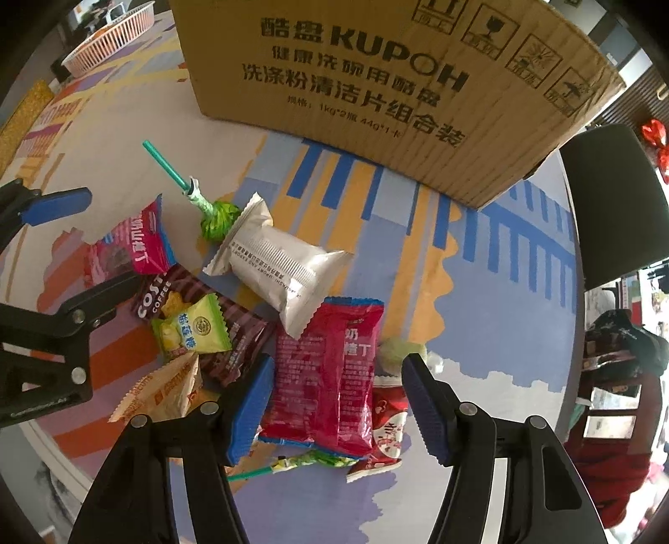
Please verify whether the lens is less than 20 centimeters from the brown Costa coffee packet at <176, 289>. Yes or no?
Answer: yes
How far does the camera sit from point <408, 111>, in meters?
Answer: 0.110 meters
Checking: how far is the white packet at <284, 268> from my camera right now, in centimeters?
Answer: 11.9 centimeters
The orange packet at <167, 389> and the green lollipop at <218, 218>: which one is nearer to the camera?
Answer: the orange packet
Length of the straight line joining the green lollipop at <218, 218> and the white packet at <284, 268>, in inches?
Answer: 1.9 inches
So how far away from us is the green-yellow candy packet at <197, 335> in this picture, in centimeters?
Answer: 11.2 centimeters
